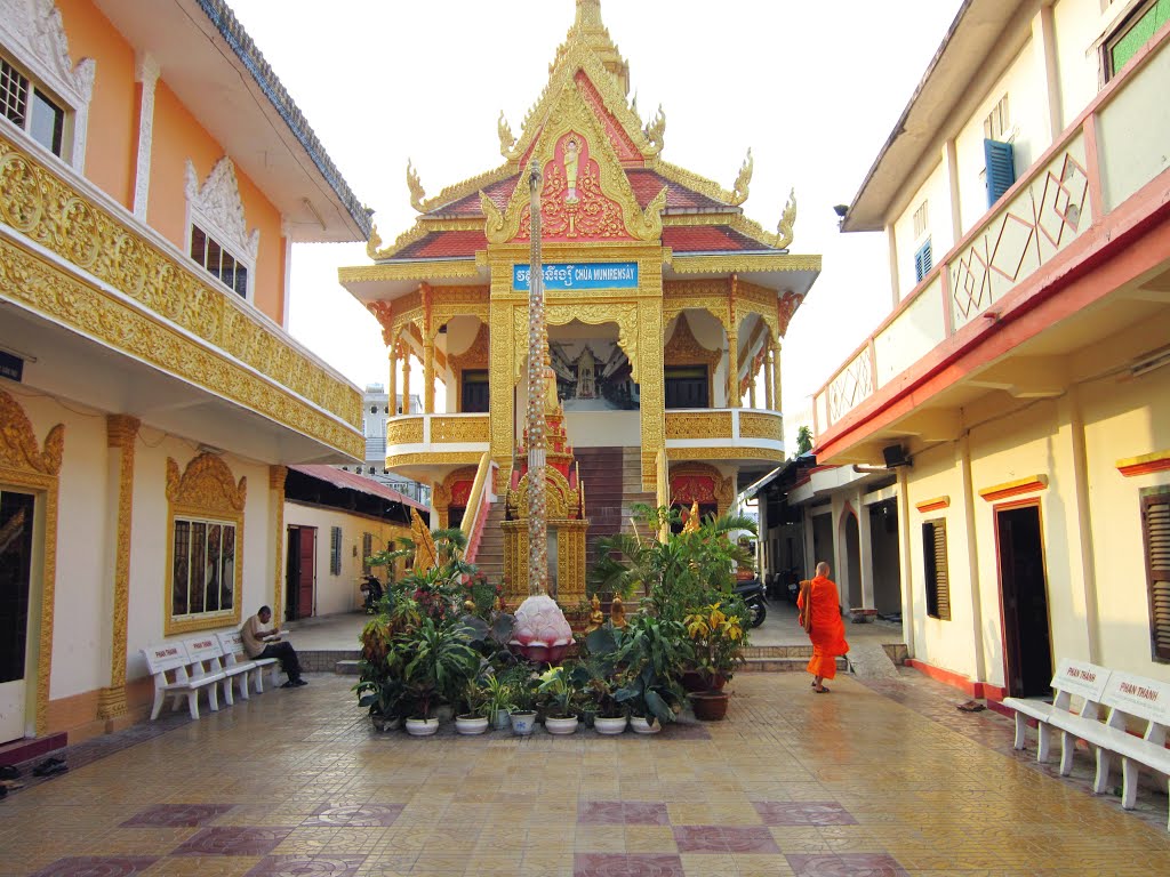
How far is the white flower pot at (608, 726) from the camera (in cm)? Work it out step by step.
Edges: (593, 725), (627, 725)
Actual span ≈ 27.3 cm
Span in the image = 627 - 593 = 34 px
Focal length ≈ 880 px
Depth = focal length × actual span / span in the image = 880 × 27.3 / 34 = 706.6 cm
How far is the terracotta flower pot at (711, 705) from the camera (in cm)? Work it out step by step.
Edges: (690, 701), (728, 701)
Actual span ≈ 33.1 cm
Span in the image = 728 - 690 = 38 px
Depth = focal length × actual span / span in the image = 880 × 33.1 / 38 = 766.5 cm
